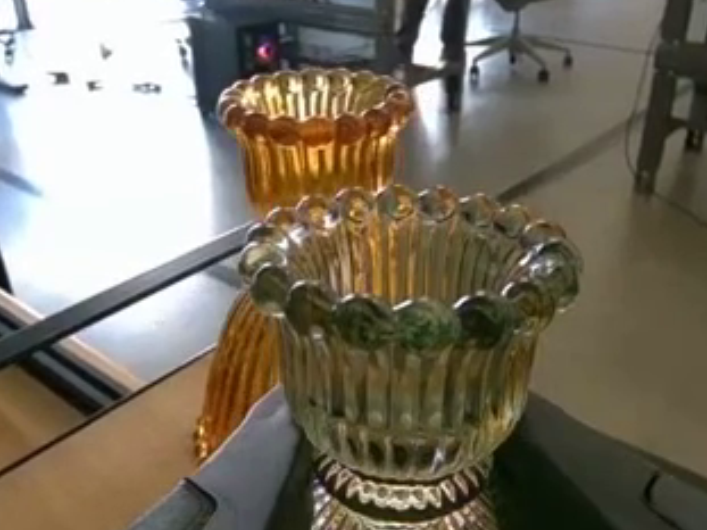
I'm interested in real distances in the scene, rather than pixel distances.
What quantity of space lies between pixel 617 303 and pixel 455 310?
223.0 cm

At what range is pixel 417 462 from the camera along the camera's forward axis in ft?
0.277

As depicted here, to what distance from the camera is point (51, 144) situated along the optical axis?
3439 millimetres

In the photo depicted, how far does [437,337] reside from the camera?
7.6 cm

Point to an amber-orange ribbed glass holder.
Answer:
[303, 176]

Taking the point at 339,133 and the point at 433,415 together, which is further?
the point at 339,133

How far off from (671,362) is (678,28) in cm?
129.1

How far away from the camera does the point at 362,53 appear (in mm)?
3490

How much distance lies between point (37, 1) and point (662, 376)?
4.694 meters

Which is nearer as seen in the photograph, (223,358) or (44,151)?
(223,358)

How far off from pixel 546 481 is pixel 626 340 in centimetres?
206.7

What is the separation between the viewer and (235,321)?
179mm

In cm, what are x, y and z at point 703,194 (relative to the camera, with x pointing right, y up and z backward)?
(132.5, 26.4, -281.8)

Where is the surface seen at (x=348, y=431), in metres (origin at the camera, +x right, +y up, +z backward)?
(-0.001, -0.019, -0.084)

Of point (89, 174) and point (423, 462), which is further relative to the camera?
point (89, 174)

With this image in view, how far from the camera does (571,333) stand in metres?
2.043

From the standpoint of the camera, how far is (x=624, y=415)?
1.742 m

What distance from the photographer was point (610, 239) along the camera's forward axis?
2519 mm
